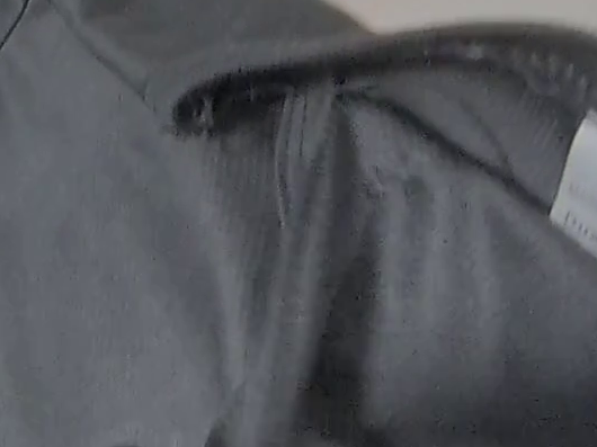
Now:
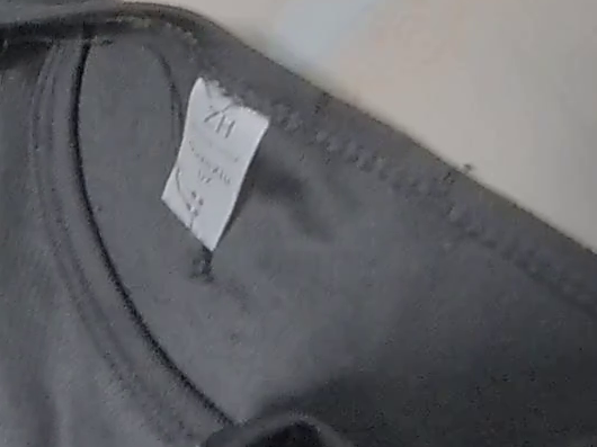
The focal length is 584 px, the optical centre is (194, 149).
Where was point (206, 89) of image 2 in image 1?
out of view
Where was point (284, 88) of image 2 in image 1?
out of view
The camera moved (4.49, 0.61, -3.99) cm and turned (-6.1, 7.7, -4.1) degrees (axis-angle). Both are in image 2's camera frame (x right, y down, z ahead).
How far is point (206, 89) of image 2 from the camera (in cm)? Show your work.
In image 1: out of view, so can't triangulate
Depth ≈ 11.9 cm
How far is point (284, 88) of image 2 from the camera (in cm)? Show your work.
In image 1: out of view, so can't triangulate
Depth ≈ 11.0 cm
